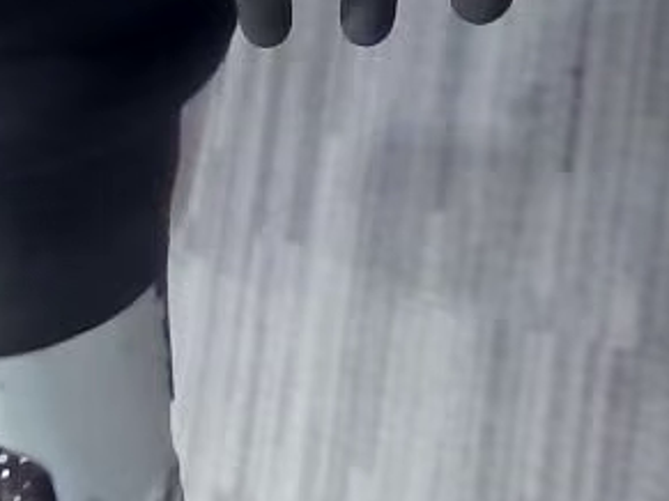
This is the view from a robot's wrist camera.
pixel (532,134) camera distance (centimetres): 67.6
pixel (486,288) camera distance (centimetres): 69.7
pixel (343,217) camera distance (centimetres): 82.4
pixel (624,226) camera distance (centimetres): 61.8
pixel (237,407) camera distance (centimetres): 92.2
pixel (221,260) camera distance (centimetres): 97.2
